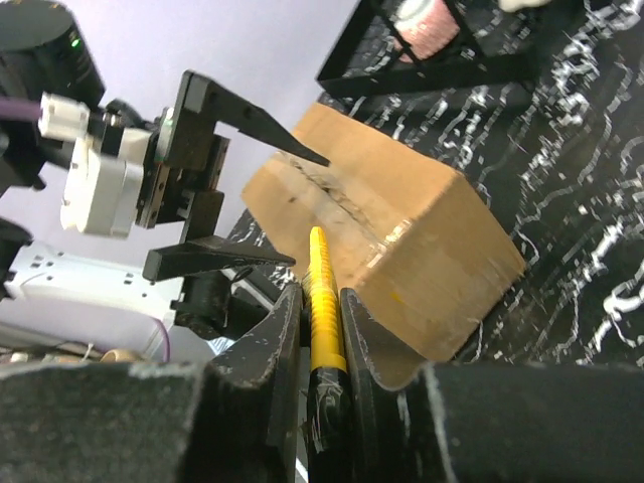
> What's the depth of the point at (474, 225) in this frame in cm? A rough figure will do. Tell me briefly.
It's 32 cm away.
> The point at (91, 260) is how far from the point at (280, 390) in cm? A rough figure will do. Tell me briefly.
It comes to 53 cm.
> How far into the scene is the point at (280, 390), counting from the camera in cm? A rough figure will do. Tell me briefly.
Close to 6 cm.
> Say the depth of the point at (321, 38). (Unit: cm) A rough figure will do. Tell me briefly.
I'd say 88 cm.
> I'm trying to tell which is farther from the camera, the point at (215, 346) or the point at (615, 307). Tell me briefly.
Farther: the point at (215, 346)
